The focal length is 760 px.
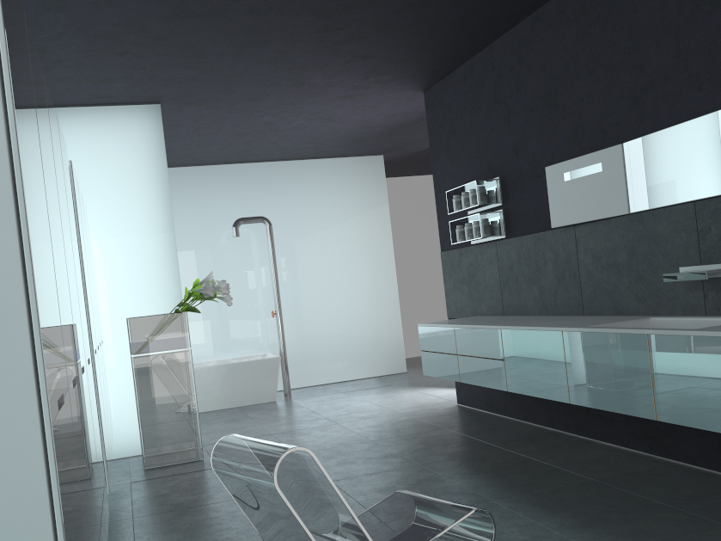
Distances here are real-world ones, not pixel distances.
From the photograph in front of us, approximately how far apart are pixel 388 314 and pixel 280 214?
251 centimetres

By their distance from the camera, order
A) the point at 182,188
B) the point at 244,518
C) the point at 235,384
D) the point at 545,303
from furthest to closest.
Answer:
the point at 182,188
the point at 235,384
the point at 545,303
the point at 244,518

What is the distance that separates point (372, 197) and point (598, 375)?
27.2ft

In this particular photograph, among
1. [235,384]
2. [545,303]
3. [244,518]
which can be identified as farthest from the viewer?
[235,384]

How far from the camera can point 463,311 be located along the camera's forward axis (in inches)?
346

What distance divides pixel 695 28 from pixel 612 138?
3.57 feet

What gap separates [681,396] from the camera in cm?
442

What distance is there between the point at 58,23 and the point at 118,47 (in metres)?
0.72

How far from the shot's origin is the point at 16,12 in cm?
227

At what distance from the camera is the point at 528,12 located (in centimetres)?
688

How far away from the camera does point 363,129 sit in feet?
36.1

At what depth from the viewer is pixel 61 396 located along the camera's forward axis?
7.56 feet

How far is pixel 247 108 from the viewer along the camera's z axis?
9.07 metres

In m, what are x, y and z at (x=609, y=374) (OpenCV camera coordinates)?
(1.65, 0.69, 5.05)

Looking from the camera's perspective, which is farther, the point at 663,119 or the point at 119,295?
the point at 119,295

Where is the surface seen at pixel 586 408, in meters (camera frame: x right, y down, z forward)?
(1.97, 1.21, 6.65)

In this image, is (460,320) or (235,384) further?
(235,384)

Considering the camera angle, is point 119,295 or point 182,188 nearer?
point 119,295

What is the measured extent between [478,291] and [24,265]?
6802mm

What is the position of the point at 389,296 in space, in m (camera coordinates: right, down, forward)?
(0.50, 0.45, 13.12)

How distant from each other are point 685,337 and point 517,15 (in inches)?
146

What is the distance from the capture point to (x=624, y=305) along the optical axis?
6.00 metres

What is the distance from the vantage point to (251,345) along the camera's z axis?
12344 mm
